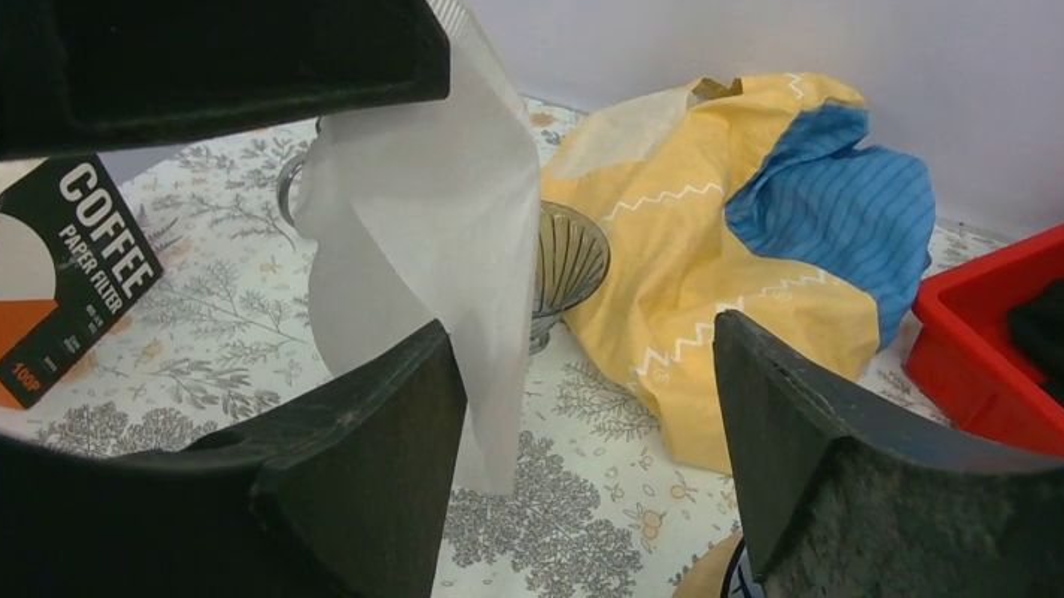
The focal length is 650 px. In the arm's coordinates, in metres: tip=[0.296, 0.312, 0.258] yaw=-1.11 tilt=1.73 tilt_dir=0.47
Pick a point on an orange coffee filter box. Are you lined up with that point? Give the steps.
Orange coffee filter box: pixel (59, 268)
Where the gripper would land if lowered vertically: below the picture
Error right in the picture: about -0.344 m
Error up in the picture: about 0.200 m
Picture right, in the arm's axes = (cos(yaw), sin(yaw)) = (cos(-1.11), sin(-1.11)) = (0.445, -0.896)
Picture up, in the arm's axes = (-sin(yaw), cos(yaw)) = (0.896, 0.445)
Move = error right * picture right + error up * picture up = -0.344 * (0.445, -0.896) + 0.200 * (0.896, 0.445) = (0.026, 0.397) m
Target = tip + move = (0.296, 0.312) + (0.026, 0.397) = (0.322, 0.709) m
Length of the move = sqrt(0.026^2 + 0.397^2) = 0.398 m
Lined up (within 0.02 m)? 0.398 >= 0.02, so no
